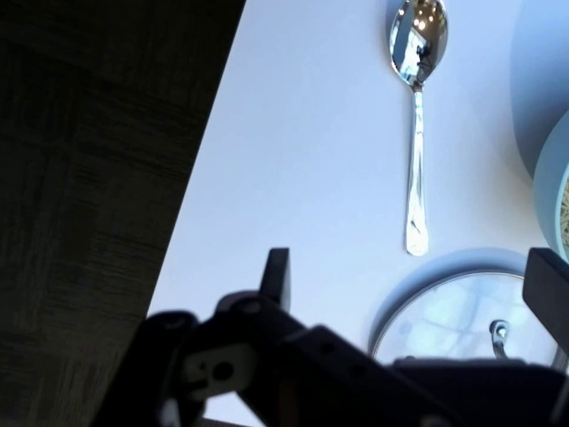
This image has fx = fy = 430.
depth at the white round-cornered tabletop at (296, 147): 28.8 cm
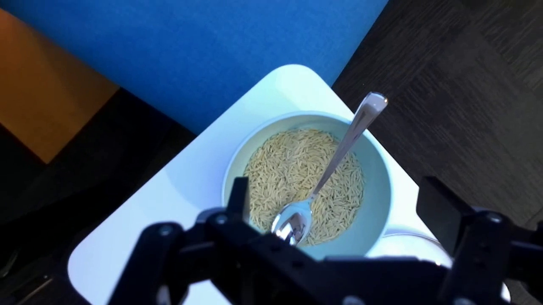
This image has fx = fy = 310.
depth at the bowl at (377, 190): 28.8 cm
